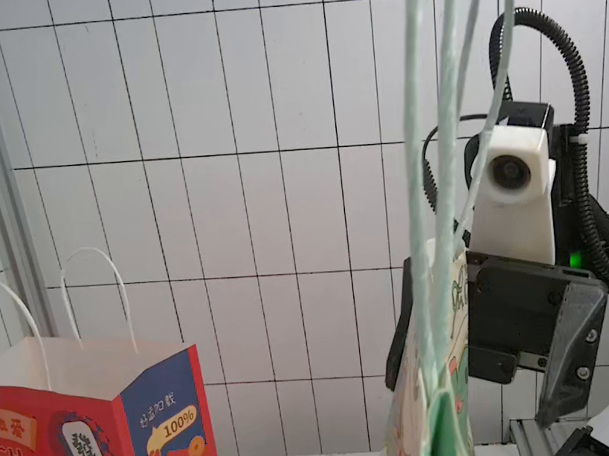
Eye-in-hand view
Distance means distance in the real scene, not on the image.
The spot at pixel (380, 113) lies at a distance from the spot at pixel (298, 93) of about 11.0 cm.
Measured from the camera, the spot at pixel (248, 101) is 72.0 cm away.
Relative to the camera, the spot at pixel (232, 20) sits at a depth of 70.6 cm.
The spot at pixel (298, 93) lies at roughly 70.2 cm from the camera.
